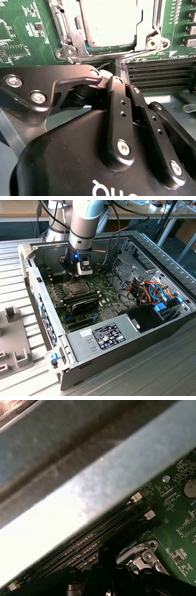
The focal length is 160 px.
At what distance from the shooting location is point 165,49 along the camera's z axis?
14.5cm

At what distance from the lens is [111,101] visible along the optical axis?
3.80 inches

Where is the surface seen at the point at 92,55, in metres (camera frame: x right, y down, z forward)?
(-0.005, -0.038, 0.146)

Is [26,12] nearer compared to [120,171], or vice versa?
[120,171]

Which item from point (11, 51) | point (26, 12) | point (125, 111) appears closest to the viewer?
point (125, 111)

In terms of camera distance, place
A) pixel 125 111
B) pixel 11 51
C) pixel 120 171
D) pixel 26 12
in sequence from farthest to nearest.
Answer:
1. pixel 11 51
2. pixel 26 12
3. pixel 125 111
4. pixel 120 171

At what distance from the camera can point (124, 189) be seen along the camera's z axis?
0.060 m

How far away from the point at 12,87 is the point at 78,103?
0.054m

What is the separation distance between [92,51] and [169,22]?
2.67 inches

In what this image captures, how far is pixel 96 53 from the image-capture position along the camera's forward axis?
14.7cm

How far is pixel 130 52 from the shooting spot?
0.143m

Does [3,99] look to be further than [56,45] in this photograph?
No

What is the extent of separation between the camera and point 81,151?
66 mm

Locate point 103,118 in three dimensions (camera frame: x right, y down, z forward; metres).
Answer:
(0.003, 0.012, 0.089)

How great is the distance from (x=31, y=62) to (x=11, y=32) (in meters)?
0.030

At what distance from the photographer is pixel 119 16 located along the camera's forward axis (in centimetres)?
12.0

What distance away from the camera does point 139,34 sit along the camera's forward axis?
0.129m

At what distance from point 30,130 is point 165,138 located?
6.8 cm

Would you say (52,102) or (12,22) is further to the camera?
(12,22)

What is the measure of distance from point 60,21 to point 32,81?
67 mm

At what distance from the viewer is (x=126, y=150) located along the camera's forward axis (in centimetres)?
6.8

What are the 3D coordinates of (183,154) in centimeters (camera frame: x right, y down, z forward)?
(5.2, 3.4, 9.6)

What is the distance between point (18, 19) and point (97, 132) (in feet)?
0.378
